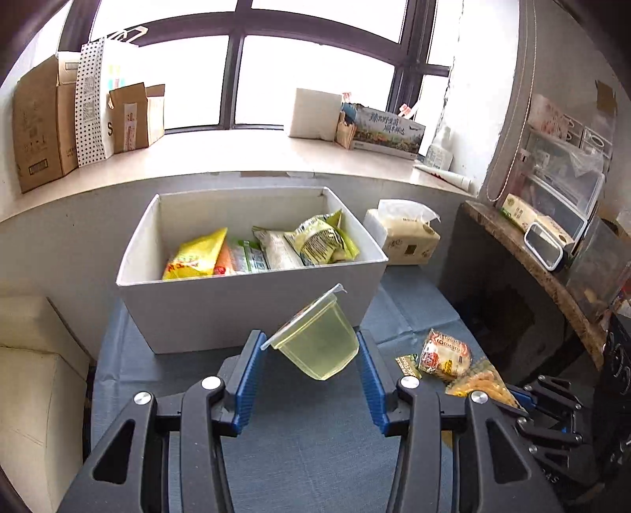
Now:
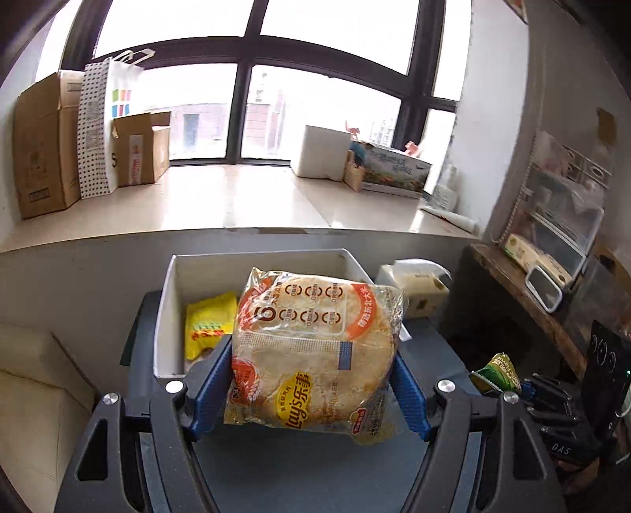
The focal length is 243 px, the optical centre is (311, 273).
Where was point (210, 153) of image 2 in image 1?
[204, 121]
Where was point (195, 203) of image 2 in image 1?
[185, 157]
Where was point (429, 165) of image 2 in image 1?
[423, 126]
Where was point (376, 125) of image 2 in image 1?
[370, 92]
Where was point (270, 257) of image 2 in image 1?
[249, 194]
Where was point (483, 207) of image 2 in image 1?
[478, 165]
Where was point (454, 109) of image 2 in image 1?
[448, 74]
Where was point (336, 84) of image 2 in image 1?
[328, 51]
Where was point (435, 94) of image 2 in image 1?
[429, 61]
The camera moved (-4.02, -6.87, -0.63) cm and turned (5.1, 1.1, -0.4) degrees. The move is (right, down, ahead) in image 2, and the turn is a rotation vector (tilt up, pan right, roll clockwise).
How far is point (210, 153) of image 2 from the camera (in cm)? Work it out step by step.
Match in image 1: (204, 121)
Lens distortion: too large to triangulate
Depth by eye ≈ 78.9 cm
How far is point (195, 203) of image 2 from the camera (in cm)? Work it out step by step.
Match in image 1: (185, 157)
Lens distortion: too large to triangulate
Depth by eye ≈ 46.8 cm
